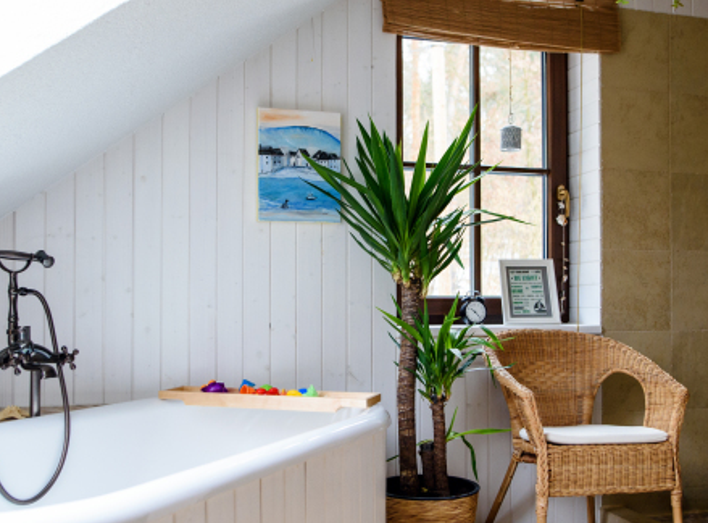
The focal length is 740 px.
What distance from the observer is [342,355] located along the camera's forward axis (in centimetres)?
289

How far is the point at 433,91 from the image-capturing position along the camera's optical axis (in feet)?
10.5

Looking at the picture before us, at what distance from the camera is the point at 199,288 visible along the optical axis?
2.76m

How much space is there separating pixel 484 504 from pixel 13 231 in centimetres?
205

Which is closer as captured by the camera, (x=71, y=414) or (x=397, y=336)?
(x=71, y=414)

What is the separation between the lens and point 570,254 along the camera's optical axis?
3.26m

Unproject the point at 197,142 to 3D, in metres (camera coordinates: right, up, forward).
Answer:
(-0.58, 0.44, 2.79)

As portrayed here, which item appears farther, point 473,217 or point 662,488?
point 473,217

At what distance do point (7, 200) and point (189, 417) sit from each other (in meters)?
0.89

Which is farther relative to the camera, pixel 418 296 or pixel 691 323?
pixel 691 323

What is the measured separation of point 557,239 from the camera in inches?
128

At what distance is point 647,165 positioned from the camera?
3141 mm

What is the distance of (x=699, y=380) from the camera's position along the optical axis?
3.13 meters

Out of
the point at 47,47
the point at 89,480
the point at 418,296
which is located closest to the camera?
the point at 47,47

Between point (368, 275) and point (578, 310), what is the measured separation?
97 centimetres

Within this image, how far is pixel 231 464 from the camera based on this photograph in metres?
1.48

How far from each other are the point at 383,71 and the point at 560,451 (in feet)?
5.28

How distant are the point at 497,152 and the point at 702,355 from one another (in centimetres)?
126

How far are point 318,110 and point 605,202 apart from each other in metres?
1.25

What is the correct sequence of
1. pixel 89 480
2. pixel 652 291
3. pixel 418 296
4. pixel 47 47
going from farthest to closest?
pixel 652 291, pixel 418 296, pixel 89 480, pixel 47 47

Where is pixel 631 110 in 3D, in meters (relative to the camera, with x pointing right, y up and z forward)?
(1.19, 0.65, 3.14)

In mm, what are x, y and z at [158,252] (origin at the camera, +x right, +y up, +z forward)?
(-703, 30, 2729)

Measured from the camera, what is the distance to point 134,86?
88.3 inches
